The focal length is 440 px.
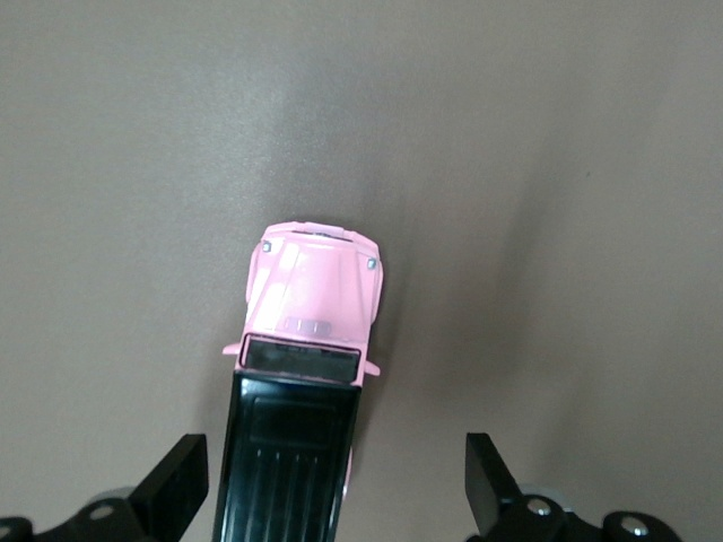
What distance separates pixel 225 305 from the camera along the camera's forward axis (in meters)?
0.186

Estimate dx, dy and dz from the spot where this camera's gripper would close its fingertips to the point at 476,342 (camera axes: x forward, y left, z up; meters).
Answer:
(0.031, -0.060, 0.032)

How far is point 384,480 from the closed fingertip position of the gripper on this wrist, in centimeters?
5.2

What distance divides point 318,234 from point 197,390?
88 mm

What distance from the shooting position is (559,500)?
20.6 cm

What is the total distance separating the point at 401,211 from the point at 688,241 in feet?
0.434

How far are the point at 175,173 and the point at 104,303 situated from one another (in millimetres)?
62

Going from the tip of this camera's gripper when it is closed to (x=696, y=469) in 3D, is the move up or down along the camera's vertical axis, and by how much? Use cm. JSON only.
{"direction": "down", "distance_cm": 3.2}

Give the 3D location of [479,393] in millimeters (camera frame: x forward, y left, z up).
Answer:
(199, -52, -53)

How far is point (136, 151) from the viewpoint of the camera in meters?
0.175

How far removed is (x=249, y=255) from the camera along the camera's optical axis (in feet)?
0.604

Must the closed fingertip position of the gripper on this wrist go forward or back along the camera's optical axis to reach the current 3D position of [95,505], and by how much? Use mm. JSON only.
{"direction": "back", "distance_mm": 60}

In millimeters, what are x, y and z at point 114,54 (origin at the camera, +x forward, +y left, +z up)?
(170, 98, 87)

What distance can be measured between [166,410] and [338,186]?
0.399 feet

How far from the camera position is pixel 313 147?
0.180 meters

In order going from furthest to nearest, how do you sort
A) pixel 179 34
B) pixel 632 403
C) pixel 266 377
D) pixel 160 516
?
pixel 632 403 → pixel 179 34 → pixel 266 377 → pixel 160 516

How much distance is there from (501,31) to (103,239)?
0.185 meters

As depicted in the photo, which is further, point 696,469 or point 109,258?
point 696,469

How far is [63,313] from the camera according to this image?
0.592 ft

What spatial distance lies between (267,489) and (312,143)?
13.2 cm

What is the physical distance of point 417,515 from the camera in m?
0.204

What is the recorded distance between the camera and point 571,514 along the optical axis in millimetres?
105

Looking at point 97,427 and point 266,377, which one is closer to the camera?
point 266,377

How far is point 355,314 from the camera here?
6.45 inches

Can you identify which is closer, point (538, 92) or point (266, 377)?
point (266, 377)

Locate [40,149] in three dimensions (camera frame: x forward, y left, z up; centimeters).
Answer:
(17.2, 12.9, 5.0)

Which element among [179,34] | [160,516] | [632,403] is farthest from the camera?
[632,403]
